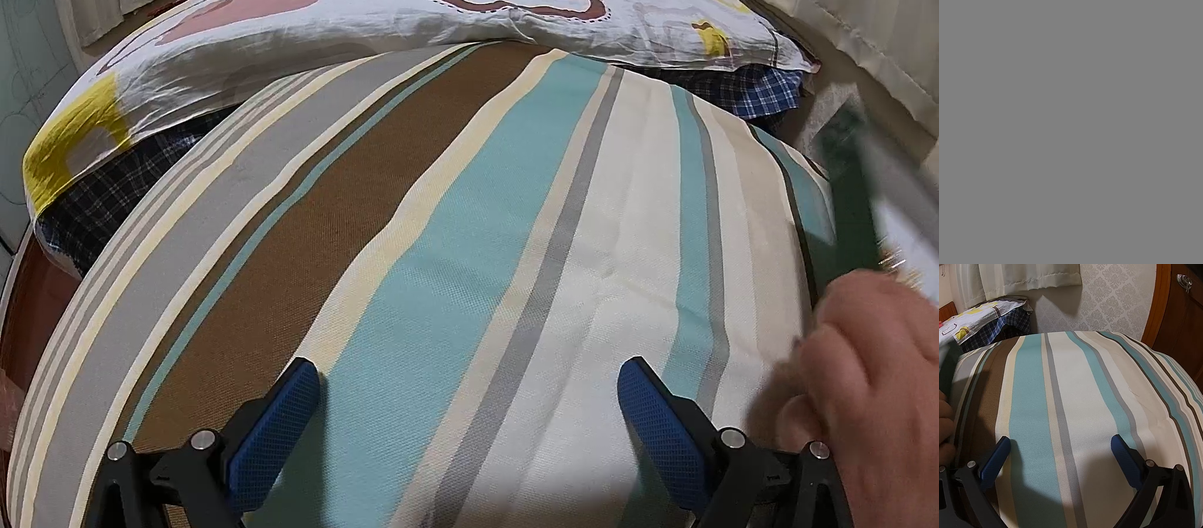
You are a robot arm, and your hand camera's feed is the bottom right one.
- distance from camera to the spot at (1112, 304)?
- 17.6 in.
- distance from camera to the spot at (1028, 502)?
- 2.8 in.
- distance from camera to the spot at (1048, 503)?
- 2.9 in.
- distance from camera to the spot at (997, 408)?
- 5.0 in.
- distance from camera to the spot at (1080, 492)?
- 3.2 in.
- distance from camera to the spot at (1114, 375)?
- 6.7 in.
